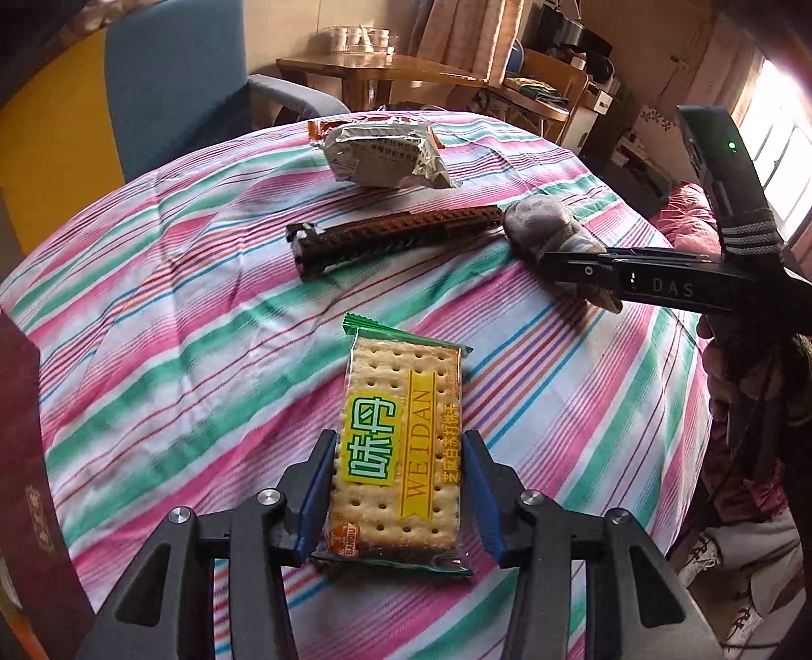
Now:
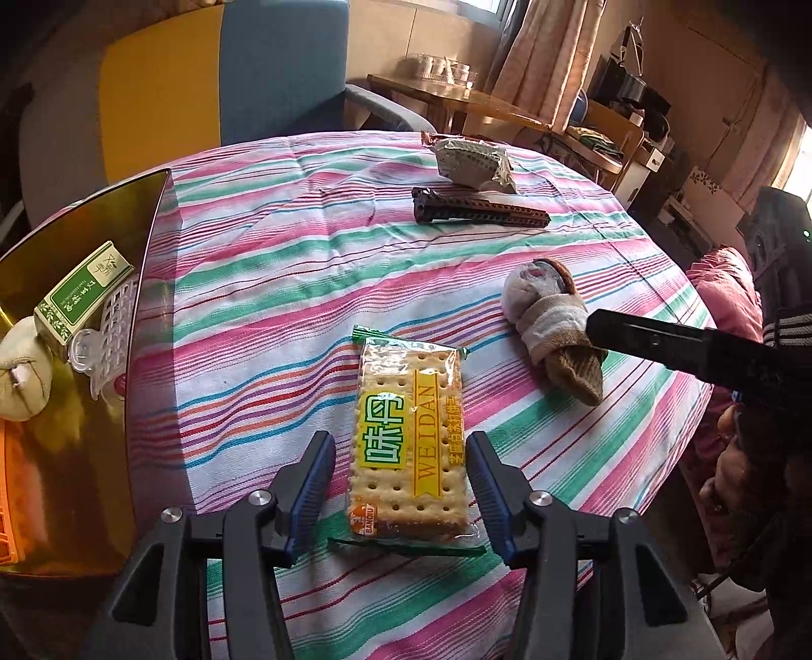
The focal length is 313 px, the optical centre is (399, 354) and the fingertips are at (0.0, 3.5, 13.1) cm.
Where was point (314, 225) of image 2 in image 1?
[160, 332]
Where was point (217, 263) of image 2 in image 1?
[71, 427]
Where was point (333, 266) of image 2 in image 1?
[183, 414]
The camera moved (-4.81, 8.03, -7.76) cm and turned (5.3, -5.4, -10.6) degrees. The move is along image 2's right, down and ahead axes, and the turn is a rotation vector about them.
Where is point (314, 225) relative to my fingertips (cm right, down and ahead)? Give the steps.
Same point in image 1: (160, 332)
Lens distortion: too large to triangulate
Estimated depth ≈ 22.6 cm
Right of the camera ≈ -6.7 cm
Down from the camera ≈ -10.3 cm
Offset = (right, down, depth) - fingertips = (-6.7, -10.3, 22.6) - (0.0, 3.5, 13.1) = (-6.7, -13.8, 9.5) cm
If I closed now, would that point be between the fingertips? no
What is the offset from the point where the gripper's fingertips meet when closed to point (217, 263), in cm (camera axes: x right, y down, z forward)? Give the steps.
Same point in image 1: (71, 427)
Lens distortion: too large to triangulate
Estimated depth ≈ 18.7 cm
Right of the camera ≈ -12.8 cm
Down from the camera ≈ -6.4 cm
Offset = (right, down, depth) - fingertips = (-12.8, -6.4, 18.7) - (0.0, 3.5, 13.1) = (-12.8, -9.9, 5.6) cm
If I closed now, would that point be between the fingertips? no
